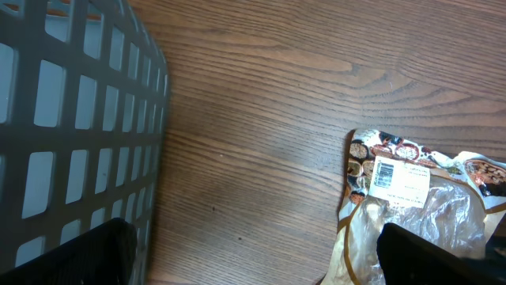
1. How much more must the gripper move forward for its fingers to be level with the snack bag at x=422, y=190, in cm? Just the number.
12.8
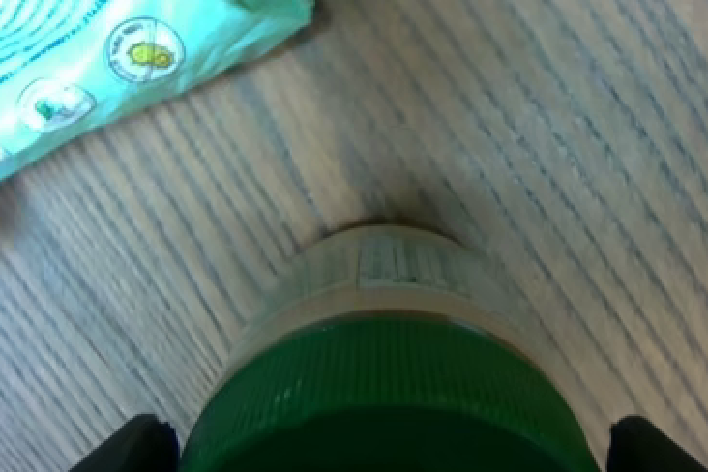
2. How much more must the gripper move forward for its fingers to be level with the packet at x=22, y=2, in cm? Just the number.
4.8
